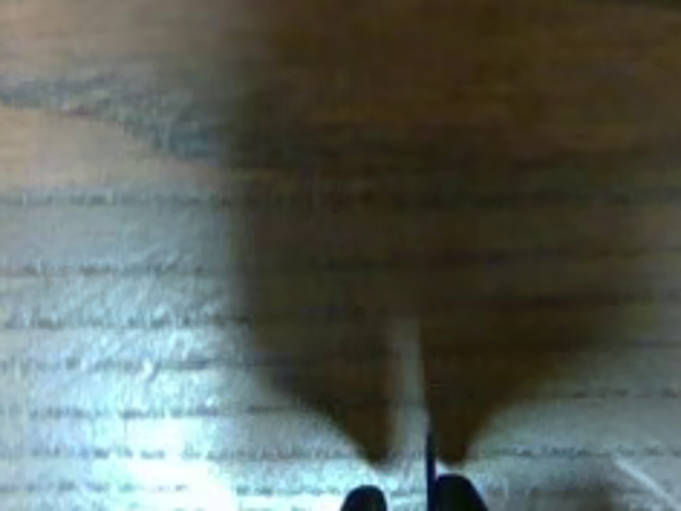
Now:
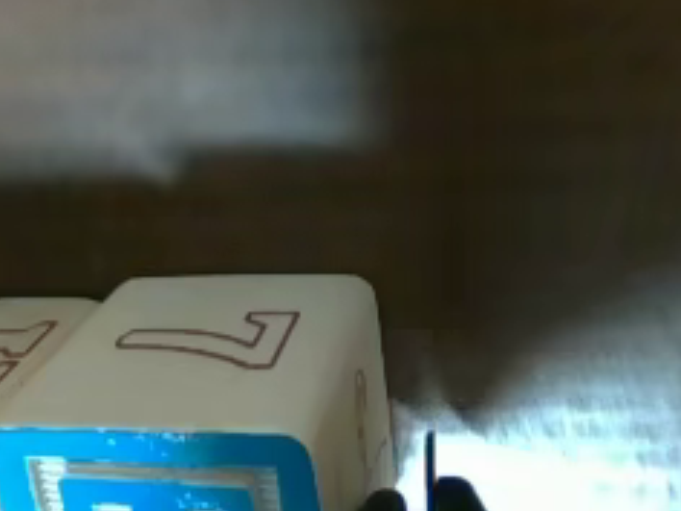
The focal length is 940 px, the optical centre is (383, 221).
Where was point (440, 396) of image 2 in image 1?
out of view
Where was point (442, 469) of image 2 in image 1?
out of view
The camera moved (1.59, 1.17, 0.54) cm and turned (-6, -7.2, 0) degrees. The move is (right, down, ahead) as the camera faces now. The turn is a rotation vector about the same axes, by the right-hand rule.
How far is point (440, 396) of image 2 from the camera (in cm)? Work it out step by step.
In image 1: out of view, so can't triangulate
Depth by eye ≈ 10.7 cm
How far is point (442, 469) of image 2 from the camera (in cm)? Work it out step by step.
In image 1: out of view, so can't triangulate
Depth by eye ≈ 11.0 cm
